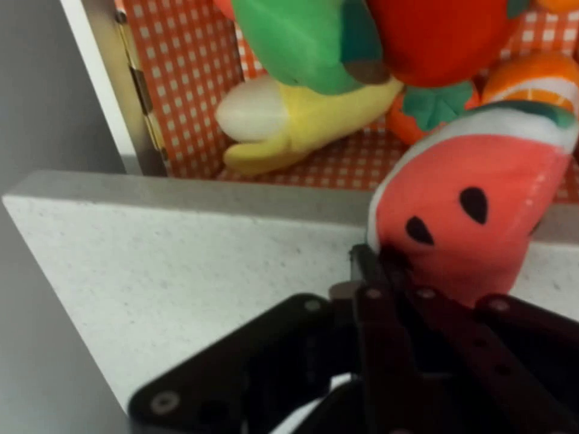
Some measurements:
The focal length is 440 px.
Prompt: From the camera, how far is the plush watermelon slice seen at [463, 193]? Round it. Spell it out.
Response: Five inches.

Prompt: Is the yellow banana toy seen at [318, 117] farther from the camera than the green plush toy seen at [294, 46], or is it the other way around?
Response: The yellow banana toy.

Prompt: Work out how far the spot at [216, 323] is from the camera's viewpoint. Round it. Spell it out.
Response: Ten inches.

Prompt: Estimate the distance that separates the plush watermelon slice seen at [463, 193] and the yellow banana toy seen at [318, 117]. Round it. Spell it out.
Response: Six inches.

